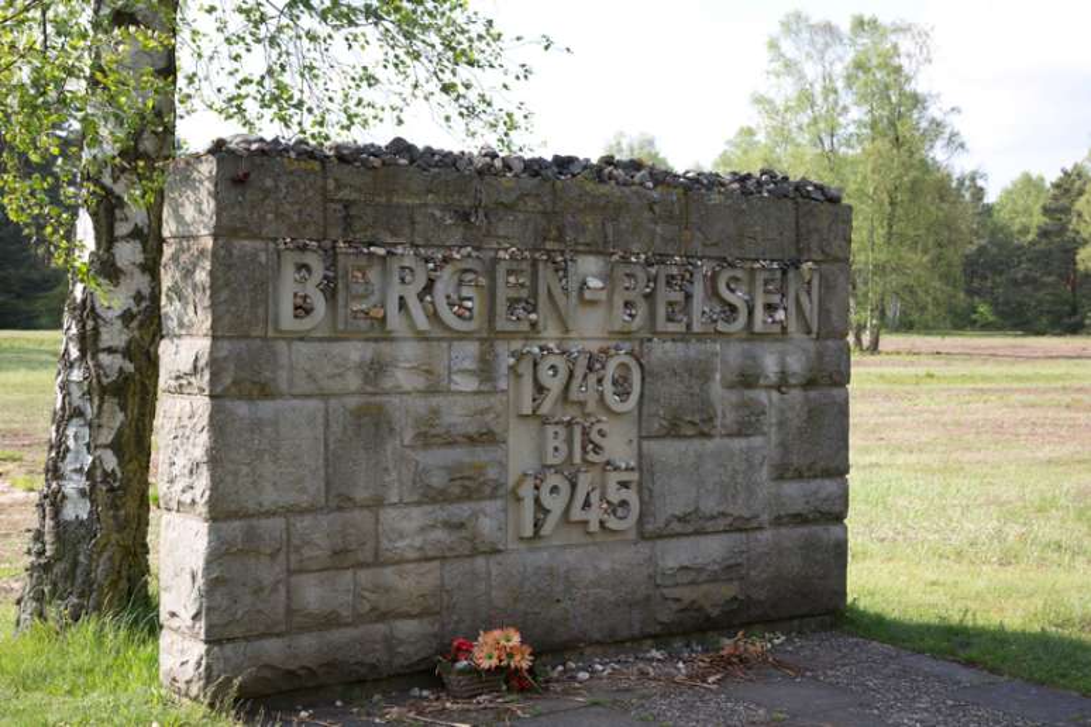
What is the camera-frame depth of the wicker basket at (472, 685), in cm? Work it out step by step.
Edges: (443, 686), (502, 680)
Actual span across the view ≈ 27.6 cm
Apparent span = √((502 − 443)² + (686 − 680)²) = 59 px
Focal length ≈ 1310 px
Distance = focal length × actual span ÷ apparent span = 1310 × 27.6 ÷ 59 = 612.8 cm
